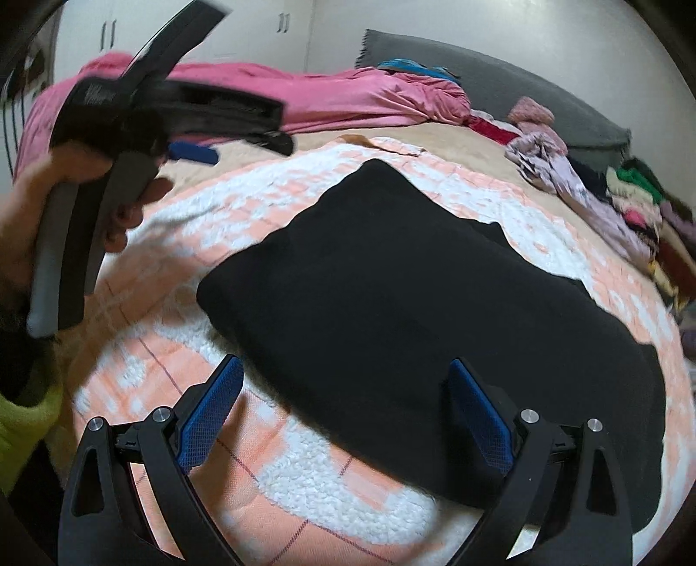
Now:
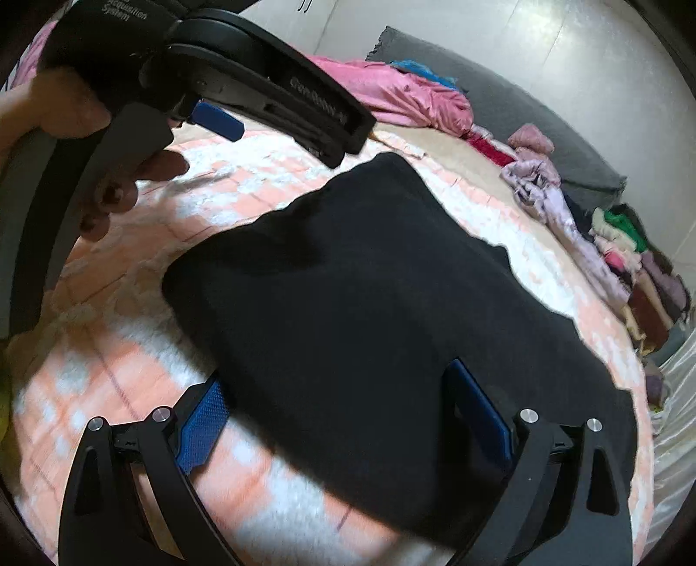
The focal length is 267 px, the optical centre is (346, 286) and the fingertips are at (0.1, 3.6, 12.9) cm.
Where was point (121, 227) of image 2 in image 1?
[159, 261]
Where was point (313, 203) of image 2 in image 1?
[308, 219]
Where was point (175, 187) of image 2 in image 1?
[198, 223]
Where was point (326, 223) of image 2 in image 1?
[321, 235]
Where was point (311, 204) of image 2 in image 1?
[307, 220]
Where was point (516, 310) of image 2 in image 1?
[517, 286]
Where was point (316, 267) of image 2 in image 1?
[316, 280]
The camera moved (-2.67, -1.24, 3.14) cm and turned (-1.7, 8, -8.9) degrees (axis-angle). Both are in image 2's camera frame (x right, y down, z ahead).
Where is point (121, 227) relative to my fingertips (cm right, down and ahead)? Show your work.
In image 1: (159, 261)
Lens distortion: too large to triangulate
Estimated depth ≈ 12.4 cm
Right of the camera ≈ -14.6 cm
Down from the camera ≈ -3.8 cm
Offset = (right, down, depth) − fingertips = (-14.6, -3.8, 12.4) − (0.1, 3.6, 12.9) = (-14.7, -7.4, -0.5) cm
Would the fingertips close on that exact spot? no
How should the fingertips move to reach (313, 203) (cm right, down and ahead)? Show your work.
In image 1: (308, 219)
Lens distortion: small
Without the rotation = (308, 219) rotated by (1.7, -8, 8.9) degrees = (281, 200)
Shift in x = 281 − 313 = -32 px
Pixels from centre = 281 − 346 = -65 px
Depth = (focal length × move right − pixels from centre × move ahead) / shift = (267 × (-2.67) − (-65) × 3.14) / (-32) = (-712.89 − (-204.1)) / (-32) = -508.79 / (-32) = 15.9 cm
Right of the camera ≈ -2.0 cm
Down from the camera ≈ -5.1 cm
Offset = (right, down, depth) − fingertips = (-2.0, -5.1, 15.9) − (0.1, 3.6, 12.9) = (-2.1, -8.7, 3.0) cm
Would the fingertips close on that exact spot? no
